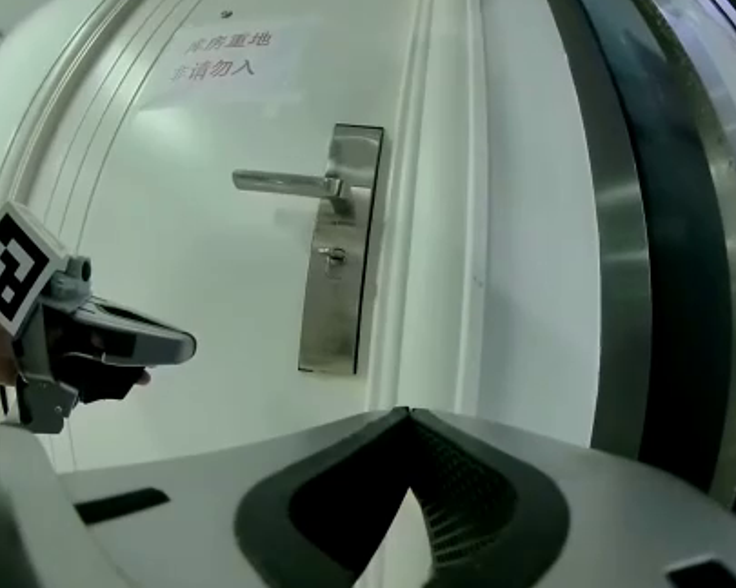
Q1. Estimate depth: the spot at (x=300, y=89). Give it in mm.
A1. 369 mm

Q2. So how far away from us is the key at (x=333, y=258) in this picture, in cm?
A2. 32.9 cm

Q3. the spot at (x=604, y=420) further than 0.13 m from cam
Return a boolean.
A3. true

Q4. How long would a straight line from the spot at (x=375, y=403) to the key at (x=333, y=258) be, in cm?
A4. 17.4 cm

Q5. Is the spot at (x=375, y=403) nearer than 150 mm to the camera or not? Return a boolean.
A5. false

